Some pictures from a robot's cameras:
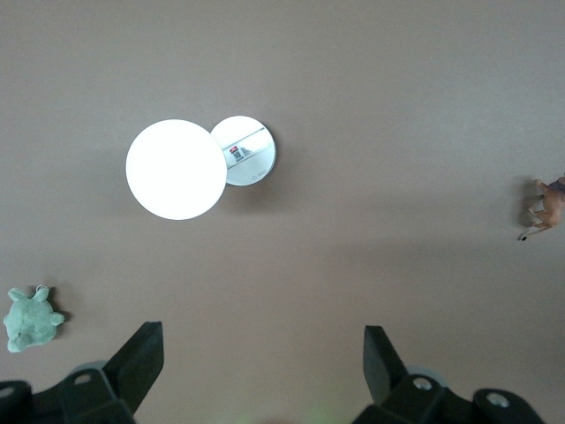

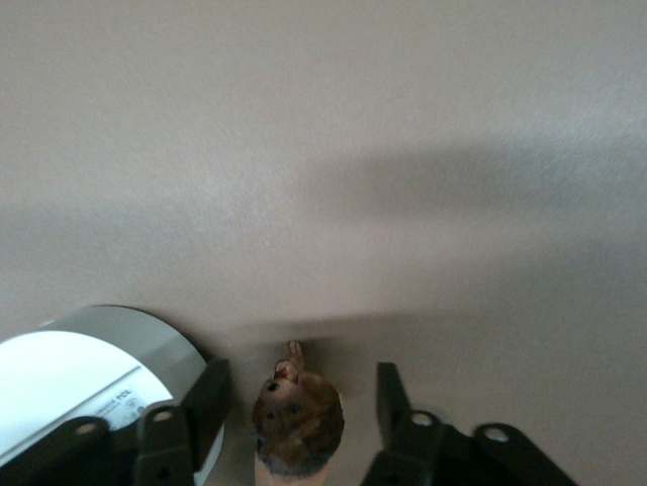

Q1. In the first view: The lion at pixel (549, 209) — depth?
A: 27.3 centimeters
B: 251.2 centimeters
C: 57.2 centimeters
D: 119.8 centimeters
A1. C

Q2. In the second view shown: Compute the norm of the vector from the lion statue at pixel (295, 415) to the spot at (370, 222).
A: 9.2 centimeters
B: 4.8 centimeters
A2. A

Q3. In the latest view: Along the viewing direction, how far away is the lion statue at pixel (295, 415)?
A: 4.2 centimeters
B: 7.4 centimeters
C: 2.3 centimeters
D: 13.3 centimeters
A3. D

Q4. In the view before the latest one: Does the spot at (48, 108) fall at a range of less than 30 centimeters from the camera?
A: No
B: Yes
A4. A

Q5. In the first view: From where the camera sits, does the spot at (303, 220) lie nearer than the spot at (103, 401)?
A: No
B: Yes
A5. A

